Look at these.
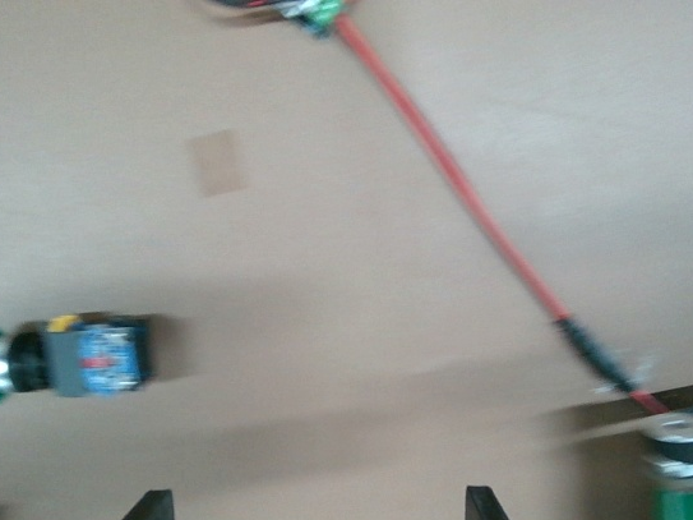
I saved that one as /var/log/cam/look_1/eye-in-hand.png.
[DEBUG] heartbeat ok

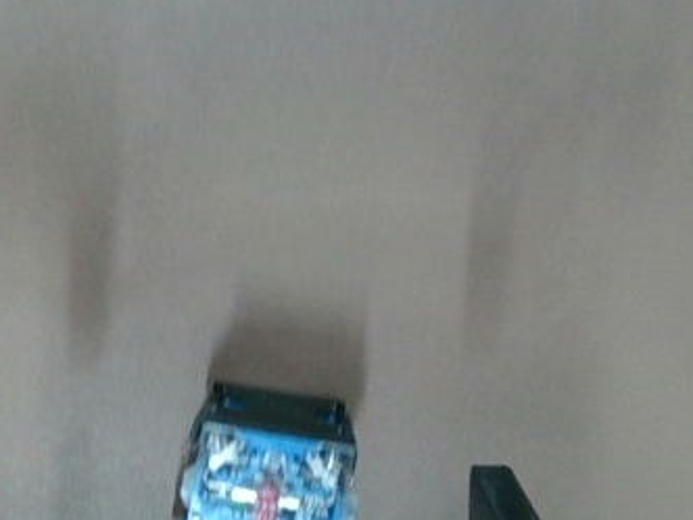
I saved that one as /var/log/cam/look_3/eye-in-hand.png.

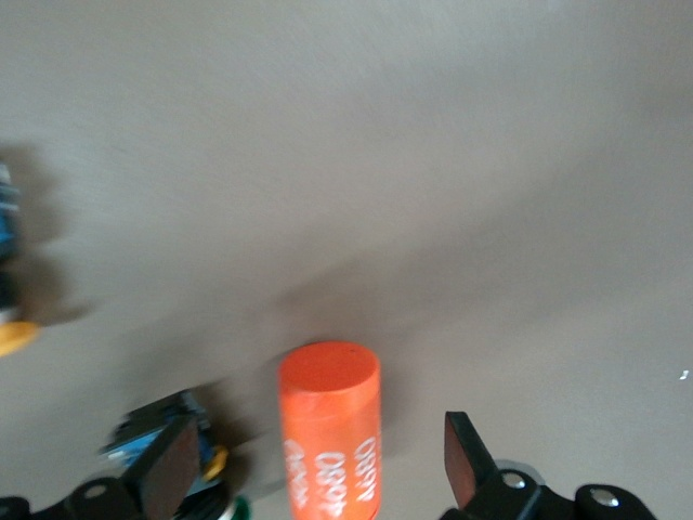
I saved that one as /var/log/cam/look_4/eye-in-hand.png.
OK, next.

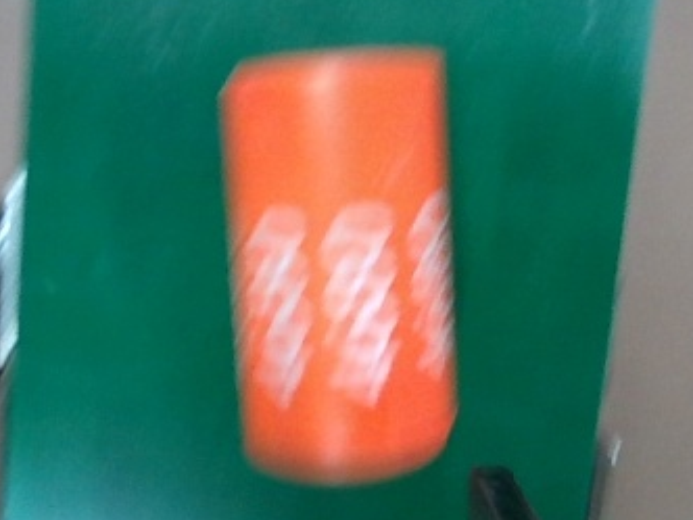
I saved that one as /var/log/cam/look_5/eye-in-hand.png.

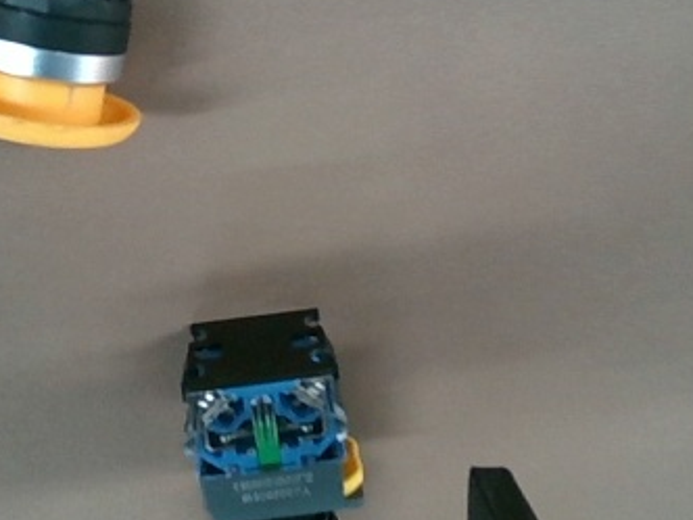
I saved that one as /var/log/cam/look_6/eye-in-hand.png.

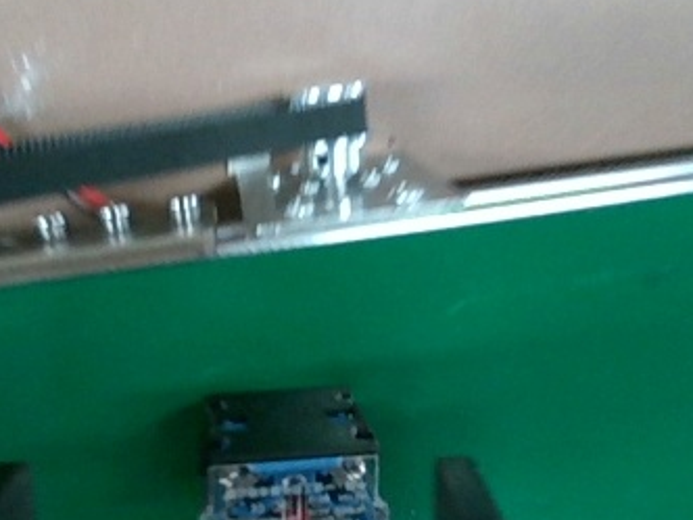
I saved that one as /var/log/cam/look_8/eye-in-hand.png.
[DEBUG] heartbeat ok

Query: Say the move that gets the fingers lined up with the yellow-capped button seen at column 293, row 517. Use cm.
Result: 1.2cm right / 0.2cm down
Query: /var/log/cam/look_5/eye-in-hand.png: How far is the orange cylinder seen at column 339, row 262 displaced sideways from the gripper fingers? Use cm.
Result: 2.2cm right
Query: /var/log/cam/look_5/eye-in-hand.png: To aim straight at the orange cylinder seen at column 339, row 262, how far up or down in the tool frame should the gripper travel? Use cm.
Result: 4.4cm up
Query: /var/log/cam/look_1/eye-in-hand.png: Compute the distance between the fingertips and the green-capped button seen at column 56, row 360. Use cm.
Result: Approx. 15.3cm
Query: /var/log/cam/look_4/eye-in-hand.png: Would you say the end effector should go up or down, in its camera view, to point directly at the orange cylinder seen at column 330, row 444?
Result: Down
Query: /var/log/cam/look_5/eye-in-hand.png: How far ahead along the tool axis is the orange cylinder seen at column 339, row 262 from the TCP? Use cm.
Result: Approx. 1.7cm
